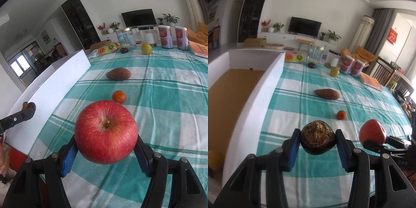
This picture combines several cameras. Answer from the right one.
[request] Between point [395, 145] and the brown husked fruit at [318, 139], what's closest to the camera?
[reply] The brown husked fruit at [318, 139].
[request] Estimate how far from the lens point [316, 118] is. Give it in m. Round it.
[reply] 0.29 m.
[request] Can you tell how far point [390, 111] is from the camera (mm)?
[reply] 457 mm.
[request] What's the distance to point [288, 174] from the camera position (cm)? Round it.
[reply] 16 cm.
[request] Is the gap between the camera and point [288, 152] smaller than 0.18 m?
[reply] Yes.
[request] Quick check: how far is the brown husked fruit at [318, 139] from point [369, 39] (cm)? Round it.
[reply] 307 cm.
